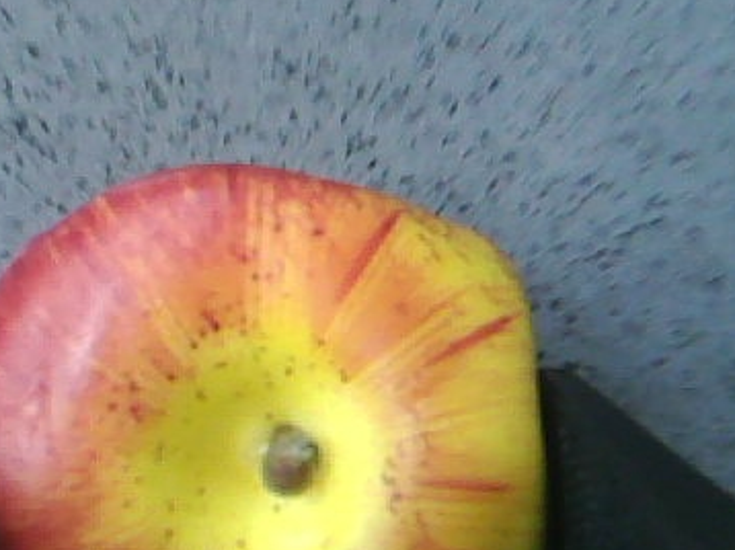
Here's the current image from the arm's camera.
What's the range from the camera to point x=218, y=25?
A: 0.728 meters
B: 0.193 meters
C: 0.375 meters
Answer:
B
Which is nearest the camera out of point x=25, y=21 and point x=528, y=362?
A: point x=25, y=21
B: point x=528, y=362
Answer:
B
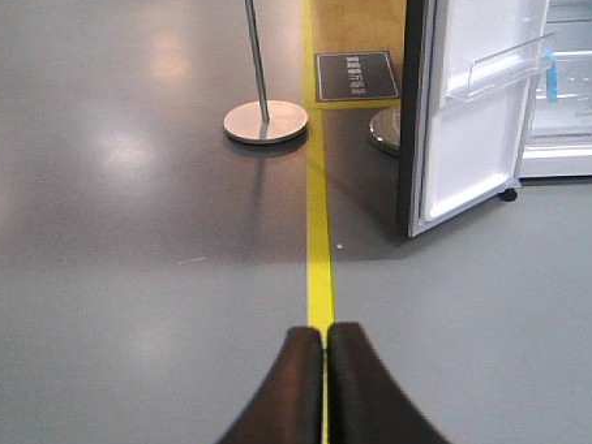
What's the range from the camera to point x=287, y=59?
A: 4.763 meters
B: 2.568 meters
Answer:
B
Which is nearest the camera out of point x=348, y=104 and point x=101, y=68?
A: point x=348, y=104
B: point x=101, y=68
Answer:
A
